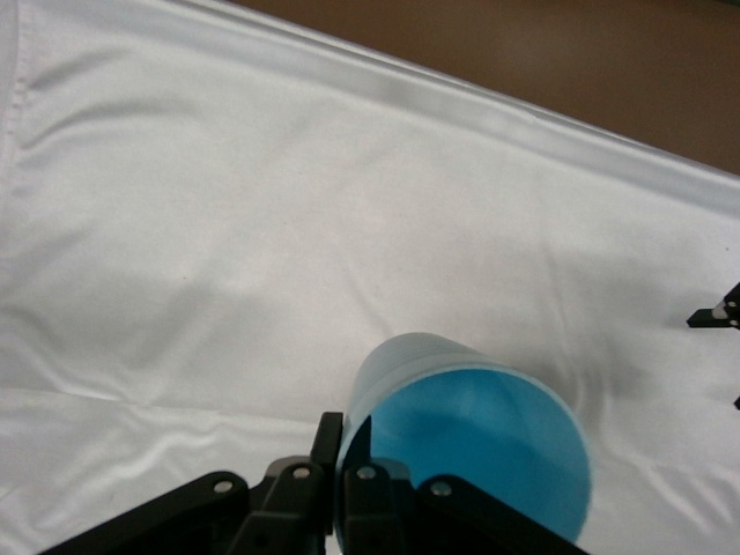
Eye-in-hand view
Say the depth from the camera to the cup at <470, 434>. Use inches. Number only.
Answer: 7.5
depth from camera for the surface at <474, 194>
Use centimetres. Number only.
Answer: 43.6
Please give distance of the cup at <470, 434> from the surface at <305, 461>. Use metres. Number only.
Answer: 0.092
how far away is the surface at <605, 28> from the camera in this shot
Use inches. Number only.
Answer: 17.5
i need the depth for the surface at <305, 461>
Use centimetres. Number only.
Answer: 12.4
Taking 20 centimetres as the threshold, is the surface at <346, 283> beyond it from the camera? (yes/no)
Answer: yes
